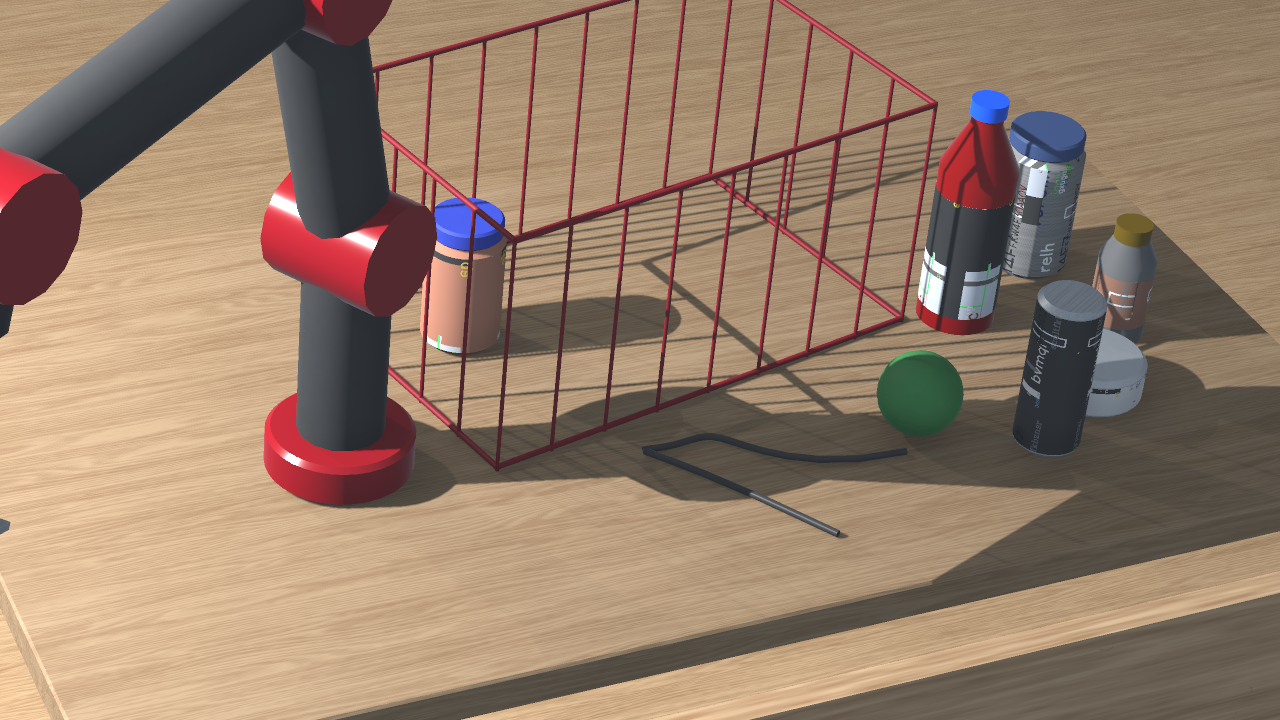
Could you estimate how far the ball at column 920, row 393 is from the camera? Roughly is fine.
Roughly 2.5 m.
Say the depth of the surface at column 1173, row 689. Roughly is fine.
Roughly 2.1 m.
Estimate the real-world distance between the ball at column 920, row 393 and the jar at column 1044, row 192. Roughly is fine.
Roughly 0.3 m.
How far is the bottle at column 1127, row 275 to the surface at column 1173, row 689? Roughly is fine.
Roughly 0.6 m.
